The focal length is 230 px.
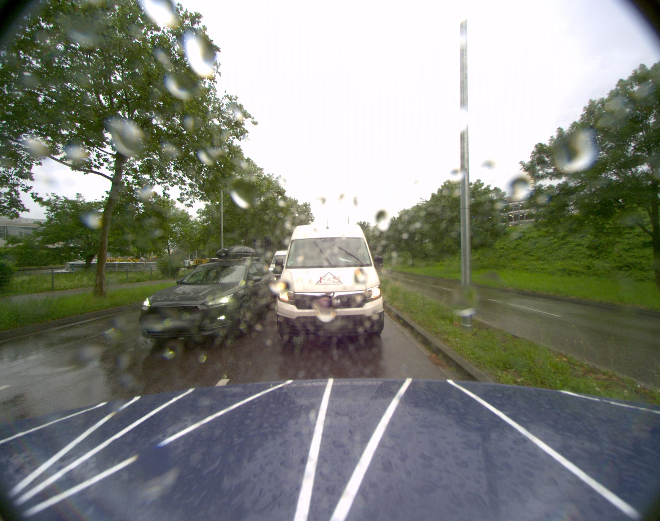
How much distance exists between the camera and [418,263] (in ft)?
141

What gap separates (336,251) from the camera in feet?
20.0

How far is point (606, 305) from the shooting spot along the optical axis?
8400 millimetres

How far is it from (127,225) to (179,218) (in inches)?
1369

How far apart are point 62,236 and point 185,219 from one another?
2148 centimetres

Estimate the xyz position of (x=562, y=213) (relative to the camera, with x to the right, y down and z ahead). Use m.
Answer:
(11.30, -2.41, 11.35)

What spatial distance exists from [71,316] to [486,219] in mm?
28690

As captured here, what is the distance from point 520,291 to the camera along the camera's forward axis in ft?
39.1

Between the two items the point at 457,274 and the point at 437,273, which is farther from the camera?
the point at 437,273

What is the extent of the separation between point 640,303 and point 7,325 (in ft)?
60.7

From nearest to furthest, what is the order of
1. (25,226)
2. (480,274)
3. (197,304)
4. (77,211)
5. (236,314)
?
(197,304), (236,314), (480,274), (77,211), (25,226)

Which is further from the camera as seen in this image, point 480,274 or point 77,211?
point 77,211

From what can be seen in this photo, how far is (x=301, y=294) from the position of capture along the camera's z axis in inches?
153

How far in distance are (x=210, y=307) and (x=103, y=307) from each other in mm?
6869

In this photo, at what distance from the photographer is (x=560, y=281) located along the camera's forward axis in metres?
14.1

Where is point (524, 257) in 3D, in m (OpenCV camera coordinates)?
(19.14, -0.53, 22.91)

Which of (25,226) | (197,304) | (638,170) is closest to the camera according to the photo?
(197,304)

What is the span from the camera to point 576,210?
903cm

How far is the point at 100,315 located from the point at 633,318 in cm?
1698

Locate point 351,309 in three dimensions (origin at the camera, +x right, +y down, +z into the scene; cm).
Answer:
(35, 79, 394)

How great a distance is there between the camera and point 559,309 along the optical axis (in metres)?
10.2

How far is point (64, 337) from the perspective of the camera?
6.56 meters

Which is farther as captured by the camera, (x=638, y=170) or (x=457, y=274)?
(x=457, y=274)
